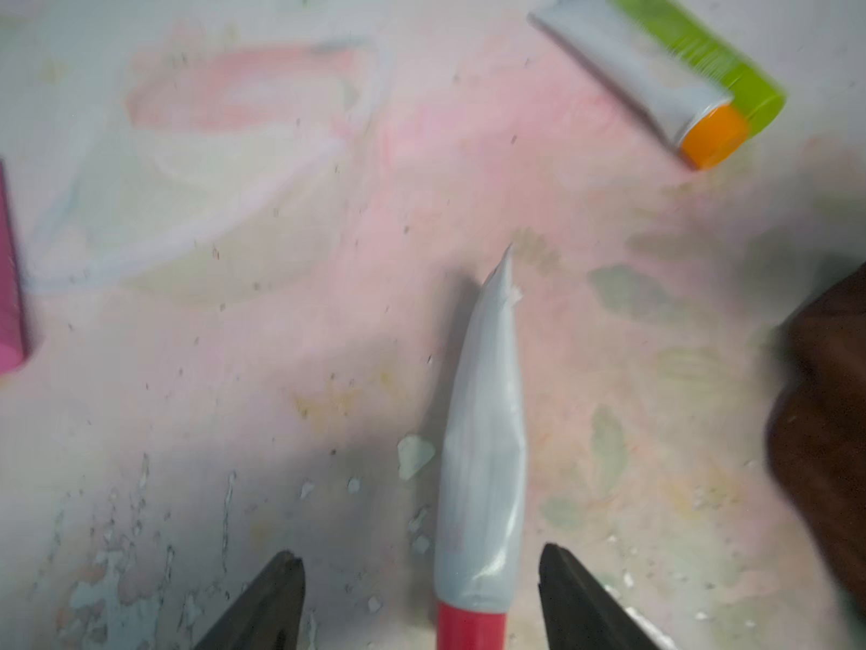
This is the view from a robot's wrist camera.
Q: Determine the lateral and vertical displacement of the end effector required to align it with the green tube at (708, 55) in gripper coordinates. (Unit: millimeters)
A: right: 177; up: 133
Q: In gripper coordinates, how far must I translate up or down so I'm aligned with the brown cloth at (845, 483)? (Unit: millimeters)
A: down: 36
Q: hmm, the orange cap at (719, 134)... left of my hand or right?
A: right
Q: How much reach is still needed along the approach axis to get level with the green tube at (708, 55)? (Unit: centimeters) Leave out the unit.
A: 21.3
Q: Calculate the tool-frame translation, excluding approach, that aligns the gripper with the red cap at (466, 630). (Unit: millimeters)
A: right: 16; down: 65
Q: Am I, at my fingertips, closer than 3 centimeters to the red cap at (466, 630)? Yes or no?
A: No
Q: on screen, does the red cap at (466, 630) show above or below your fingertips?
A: Below
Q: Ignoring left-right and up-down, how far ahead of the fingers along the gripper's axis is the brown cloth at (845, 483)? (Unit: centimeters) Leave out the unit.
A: 5.2
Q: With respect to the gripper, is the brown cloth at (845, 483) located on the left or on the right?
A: right
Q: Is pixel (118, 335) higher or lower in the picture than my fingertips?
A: Higher
